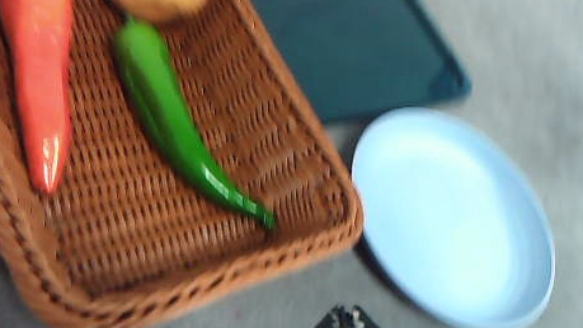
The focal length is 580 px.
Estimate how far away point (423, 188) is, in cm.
49.0
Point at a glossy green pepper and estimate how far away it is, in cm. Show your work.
Pixel: (175, 120)
Opposite edges: (119, 30), (233, 211)
Apparent span = √((233 - 119)² + (211 - 30)²) = 214 px
Actual span ≈ 13.4 cm
Distance = focal length × actual span / apparent span = 580 × 13.4 / 214 = 36.3 cm
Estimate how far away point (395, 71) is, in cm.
54.6
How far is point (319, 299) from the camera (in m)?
0.388
